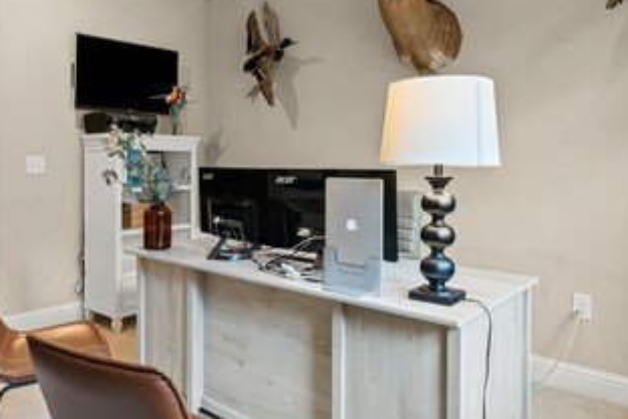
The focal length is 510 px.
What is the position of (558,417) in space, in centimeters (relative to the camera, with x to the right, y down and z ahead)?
(109, 93, 263)

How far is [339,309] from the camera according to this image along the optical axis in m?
1.80

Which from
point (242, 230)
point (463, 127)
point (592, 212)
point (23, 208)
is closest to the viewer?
point (463, 127)

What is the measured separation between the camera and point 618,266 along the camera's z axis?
8.98 feet

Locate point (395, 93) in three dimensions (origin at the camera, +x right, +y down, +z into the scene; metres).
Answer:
(0.26, -0.40, 1.73)

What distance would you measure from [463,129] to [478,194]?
155cm

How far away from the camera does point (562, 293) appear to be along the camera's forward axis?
9.54 feet

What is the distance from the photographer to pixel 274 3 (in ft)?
12.9

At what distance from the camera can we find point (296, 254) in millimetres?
2348

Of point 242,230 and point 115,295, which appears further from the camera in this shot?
point 115,295

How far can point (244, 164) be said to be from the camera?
421 centimetres

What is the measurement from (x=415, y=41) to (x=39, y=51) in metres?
2.54

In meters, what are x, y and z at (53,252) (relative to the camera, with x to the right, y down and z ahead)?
(-1.88, 0.30, 3.51)

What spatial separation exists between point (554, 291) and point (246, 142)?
2448mm

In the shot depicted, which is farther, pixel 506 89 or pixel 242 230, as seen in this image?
pixel 506 89

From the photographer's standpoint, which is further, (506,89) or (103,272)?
(103,272)

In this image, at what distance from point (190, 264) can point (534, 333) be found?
1.96 metres

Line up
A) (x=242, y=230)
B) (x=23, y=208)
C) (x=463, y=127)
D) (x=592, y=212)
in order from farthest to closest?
1. (x=23, y=208)
2. (x=592, y=212)
3. (x=242, y=230)
4. (x=463, y=127)

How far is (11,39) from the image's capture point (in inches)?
124

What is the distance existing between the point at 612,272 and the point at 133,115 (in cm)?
313

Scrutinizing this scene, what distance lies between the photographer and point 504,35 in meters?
2.94

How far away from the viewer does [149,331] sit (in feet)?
8.29

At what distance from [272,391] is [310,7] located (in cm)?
276
